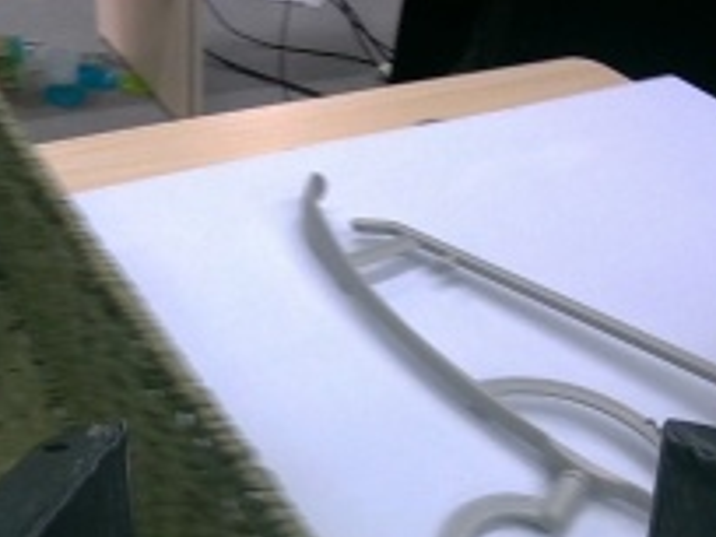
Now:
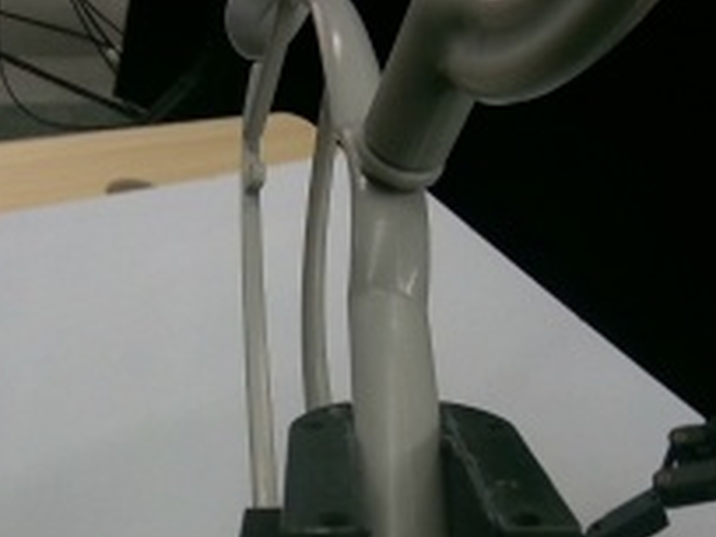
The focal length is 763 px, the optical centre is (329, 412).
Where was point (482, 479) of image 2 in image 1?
on the gripper
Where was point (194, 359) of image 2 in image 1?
[516, 253]
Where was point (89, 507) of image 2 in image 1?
[434, 363]
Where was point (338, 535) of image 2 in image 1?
on the gripper
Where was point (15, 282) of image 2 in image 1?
[352, 192]
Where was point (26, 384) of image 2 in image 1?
[370, 268]
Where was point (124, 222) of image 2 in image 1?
[439, 146]
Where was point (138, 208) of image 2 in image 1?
[450, 135]
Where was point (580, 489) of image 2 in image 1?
out of view
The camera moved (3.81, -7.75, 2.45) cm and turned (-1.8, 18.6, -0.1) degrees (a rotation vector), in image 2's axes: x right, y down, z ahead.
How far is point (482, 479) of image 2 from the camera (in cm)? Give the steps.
Same point in image 1: it moves with the camera, so can't triangulate
Estimated depth ≈ 8.7 cm
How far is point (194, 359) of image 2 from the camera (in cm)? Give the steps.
Same point in image 1: (516, 253)
Lens distortion: small
With the camera's turn undone = (516, 253) rotated by (1.8, -18.6, 0.1) degrees = (265, 232)
Shift in y = 232 − 359 = -127 px
Pixels from centre = 232 − 412 = -180 px
Depth = (focal length × move down − pixels from centre × move ahead) ÷ shift = (763 × (-7.75) − (-180) × 2.45) ÷ (-127) = (-5913.25 − (-441)) ÷ (-127) = -5472.25 ÷ (-127) = 43.1 cm
